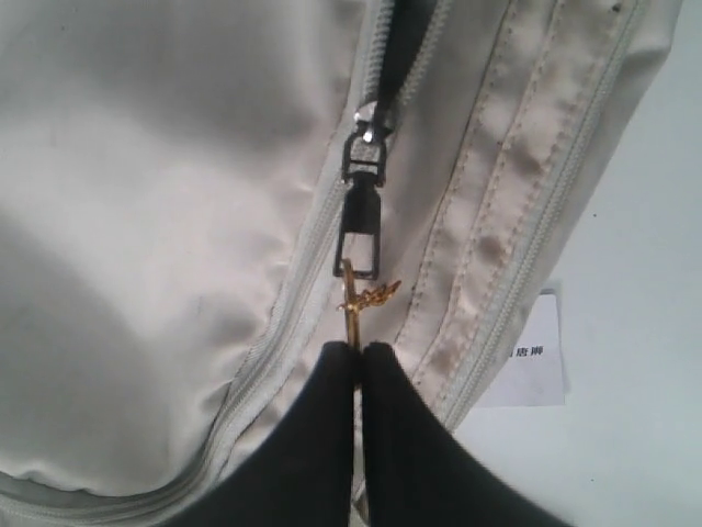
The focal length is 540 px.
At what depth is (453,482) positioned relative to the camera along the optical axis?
6.7 cm

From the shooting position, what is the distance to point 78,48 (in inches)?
7.49

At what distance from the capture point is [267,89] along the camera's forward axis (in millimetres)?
179

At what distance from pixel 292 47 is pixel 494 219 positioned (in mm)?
83

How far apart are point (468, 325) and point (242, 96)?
0.11 meters

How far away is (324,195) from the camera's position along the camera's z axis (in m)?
0.18

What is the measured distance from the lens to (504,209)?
0.529 ft

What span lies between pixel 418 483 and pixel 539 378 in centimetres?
26.5

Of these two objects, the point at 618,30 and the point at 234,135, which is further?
the point at 234,135

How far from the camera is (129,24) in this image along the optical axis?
0.18 meters

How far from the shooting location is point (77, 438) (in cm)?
20.9

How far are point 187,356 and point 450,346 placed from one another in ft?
0.35

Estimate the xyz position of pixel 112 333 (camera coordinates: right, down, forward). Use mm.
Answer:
(-95, 37, 218)

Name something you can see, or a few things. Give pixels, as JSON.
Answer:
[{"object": "gold chain", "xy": [353, 305]}]

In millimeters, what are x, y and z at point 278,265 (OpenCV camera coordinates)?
(-25, 9, 195)

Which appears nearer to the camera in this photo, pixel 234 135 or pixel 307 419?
pixel 307 419

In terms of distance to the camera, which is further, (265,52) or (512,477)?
(512,477)

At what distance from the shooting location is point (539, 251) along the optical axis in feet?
0.53
